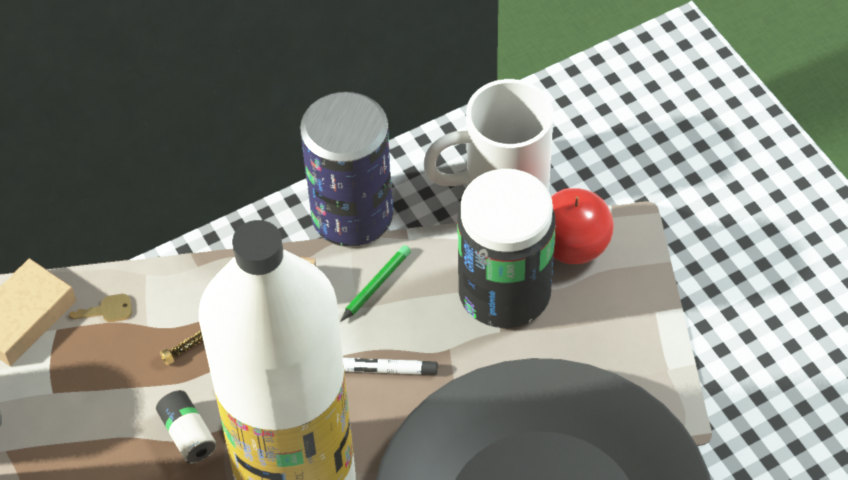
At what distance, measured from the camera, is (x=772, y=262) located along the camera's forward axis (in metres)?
1.521

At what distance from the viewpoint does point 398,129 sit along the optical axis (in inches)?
87.17

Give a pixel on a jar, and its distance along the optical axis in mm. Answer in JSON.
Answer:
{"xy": [505, 248], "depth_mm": 1398}

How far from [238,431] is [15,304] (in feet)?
0.943

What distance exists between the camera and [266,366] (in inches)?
47.32

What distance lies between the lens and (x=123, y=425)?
144.8cm

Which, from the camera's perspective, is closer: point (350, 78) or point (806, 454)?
point (806, 454)

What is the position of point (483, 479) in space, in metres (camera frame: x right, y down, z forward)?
(0.044, 0.175, 1.411)

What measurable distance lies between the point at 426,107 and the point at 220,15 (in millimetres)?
370

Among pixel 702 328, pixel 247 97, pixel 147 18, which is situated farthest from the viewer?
pixel 247 97

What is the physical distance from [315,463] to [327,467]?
18 millimetres

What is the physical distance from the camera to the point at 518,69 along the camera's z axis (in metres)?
2.590

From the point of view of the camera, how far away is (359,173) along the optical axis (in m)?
1.453

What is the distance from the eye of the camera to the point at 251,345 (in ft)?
3.923

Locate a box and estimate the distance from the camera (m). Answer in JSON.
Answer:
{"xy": [30, 308], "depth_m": 1.484}

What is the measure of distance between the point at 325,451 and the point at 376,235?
0.263 metres

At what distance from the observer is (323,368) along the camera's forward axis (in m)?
1.234

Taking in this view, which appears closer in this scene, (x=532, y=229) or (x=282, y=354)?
(x=282, y=354)

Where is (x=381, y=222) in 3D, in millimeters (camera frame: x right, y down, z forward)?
(-34, -14, 1522)
